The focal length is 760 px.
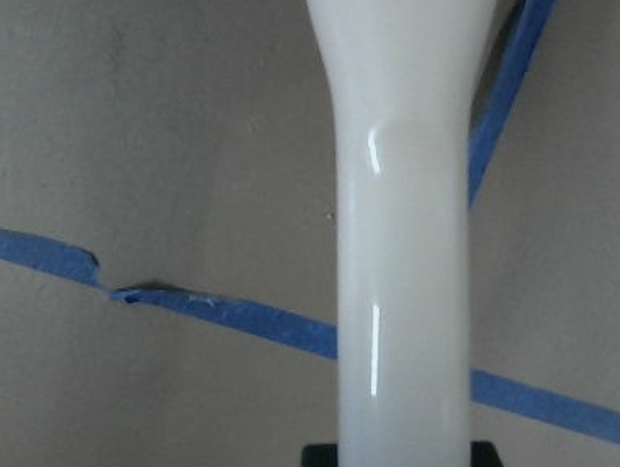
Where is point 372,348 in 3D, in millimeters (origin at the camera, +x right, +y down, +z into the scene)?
(11, 20, 131)

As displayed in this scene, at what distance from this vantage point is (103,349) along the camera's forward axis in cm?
21.7

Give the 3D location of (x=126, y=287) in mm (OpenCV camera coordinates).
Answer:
(-50, 15, 210)

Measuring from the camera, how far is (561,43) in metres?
0.178

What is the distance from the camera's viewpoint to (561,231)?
0.645 feet

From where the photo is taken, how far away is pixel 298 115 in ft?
0.624

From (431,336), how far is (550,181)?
0.079m

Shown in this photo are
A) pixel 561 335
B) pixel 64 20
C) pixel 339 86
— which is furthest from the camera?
pixel 561 335

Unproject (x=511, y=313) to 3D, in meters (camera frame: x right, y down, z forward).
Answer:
(0.055, 0.022, 0.206)

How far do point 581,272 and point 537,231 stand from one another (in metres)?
0.018

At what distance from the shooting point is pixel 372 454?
0.134 meters

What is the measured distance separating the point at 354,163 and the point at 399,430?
4.7 cm

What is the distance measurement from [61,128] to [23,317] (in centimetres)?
5.6

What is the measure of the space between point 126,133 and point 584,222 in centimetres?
12.1

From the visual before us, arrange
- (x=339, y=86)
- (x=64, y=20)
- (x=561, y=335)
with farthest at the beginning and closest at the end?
1. (x=561, y=335)
2. (x=64, y=20)
3. (x=339, y=86)

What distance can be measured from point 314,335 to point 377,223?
0.089 metres

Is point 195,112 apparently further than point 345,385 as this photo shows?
Yes

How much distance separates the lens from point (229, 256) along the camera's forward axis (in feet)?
0.672

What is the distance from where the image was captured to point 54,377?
221mm

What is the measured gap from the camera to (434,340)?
0.431ft

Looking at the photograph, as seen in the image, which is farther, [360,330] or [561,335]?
[561,335]

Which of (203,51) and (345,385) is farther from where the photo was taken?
(203,51)

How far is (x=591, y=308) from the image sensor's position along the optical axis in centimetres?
20.4
